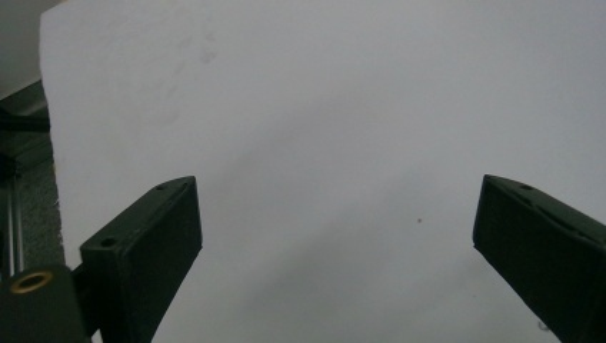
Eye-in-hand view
Between the spot at pixel (569, 305) and the spot at pixel (475, 96), which is further from where the shot was taken? the spot at pixel (475, 96)
distance from the spot at pixel (549, 129) to the spot at pixel (92, 29) in inches? 13.4 inches
checking depth order, the spot at pixel (92, 29) or the spot at pixel (452, 209) nearer the camera? the spot at pixel (452, 209)
What's the range from the camera to the spot at pixel (257, 293) in inches? 5.3 inches
How far is the spot at pixel (66, 135) from me, looking through this camera in inches? 8.2 inches
What is the distance between the camera and the spot at pixel (549, 129) in inches? 5.7 inches
